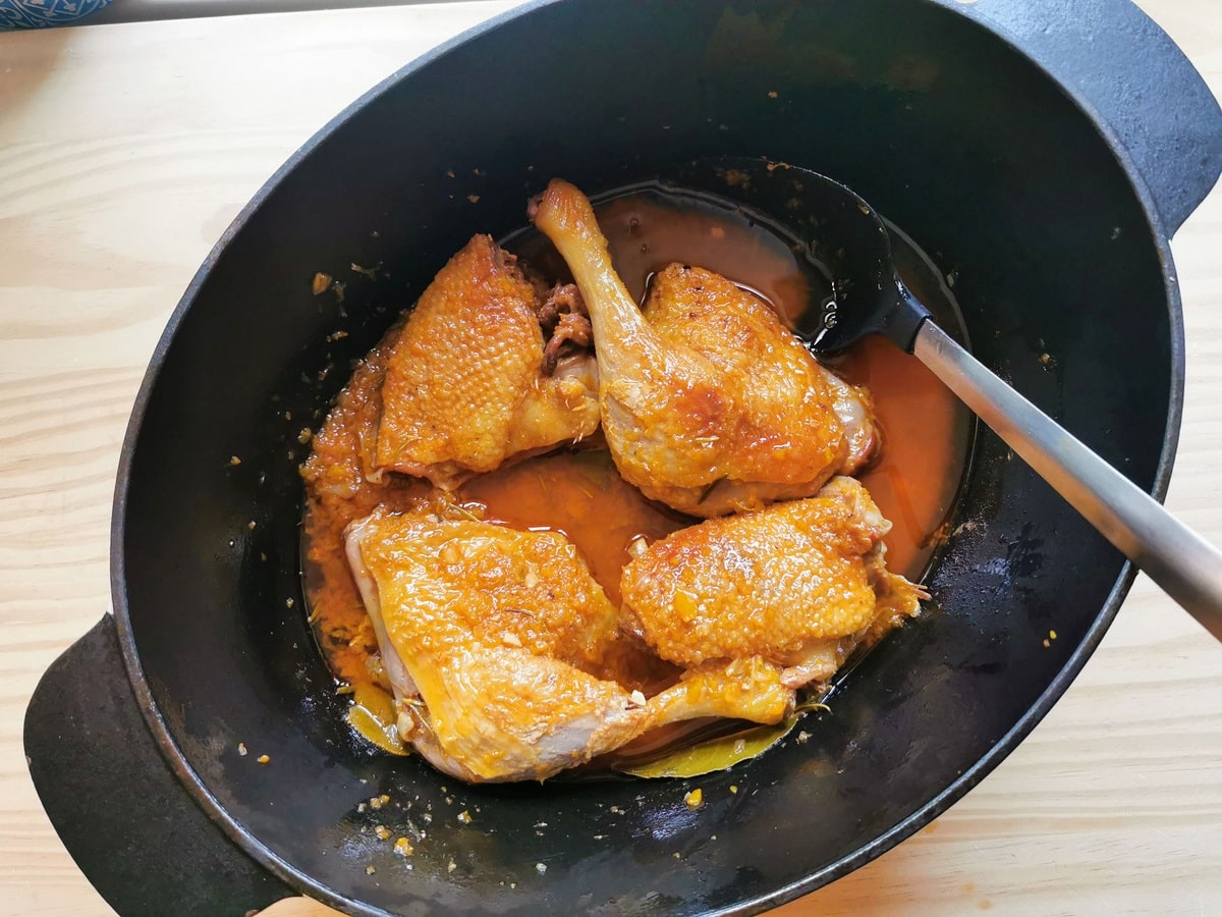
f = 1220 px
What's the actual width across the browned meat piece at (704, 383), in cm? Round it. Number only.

8

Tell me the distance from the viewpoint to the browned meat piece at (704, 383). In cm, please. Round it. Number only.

45

